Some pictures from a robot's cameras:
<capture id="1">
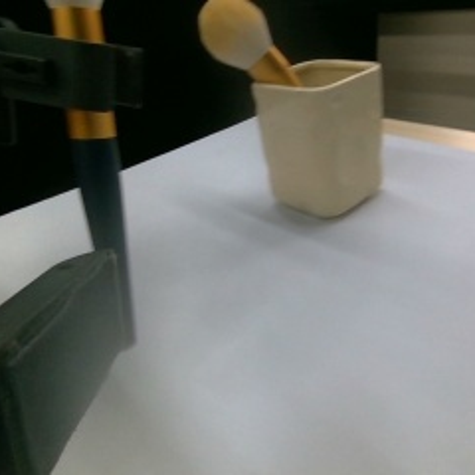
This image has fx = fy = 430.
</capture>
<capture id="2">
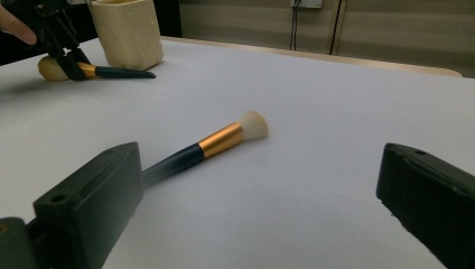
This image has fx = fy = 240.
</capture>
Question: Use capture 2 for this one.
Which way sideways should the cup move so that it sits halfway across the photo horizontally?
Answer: right

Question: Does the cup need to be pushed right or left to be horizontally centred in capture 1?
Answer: left

